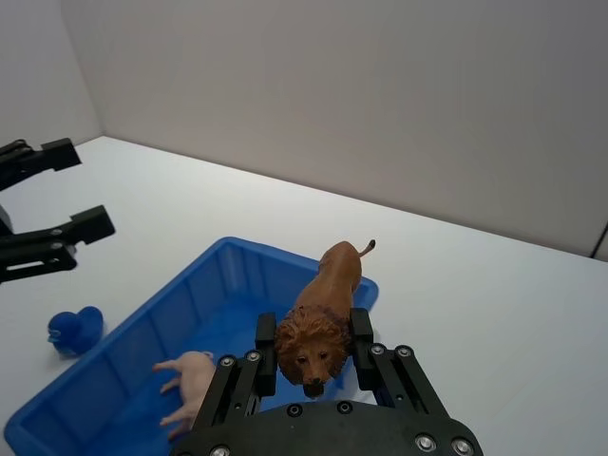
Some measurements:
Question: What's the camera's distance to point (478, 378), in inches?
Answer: The depth is 13.0 in.

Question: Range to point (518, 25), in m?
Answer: About 0.388 m.

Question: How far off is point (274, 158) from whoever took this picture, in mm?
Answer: 657 mm from the camera.

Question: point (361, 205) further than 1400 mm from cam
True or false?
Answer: False.

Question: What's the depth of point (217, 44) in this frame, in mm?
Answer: Depth: 594 mm.

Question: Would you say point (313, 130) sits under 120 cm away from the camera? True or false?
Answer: True.

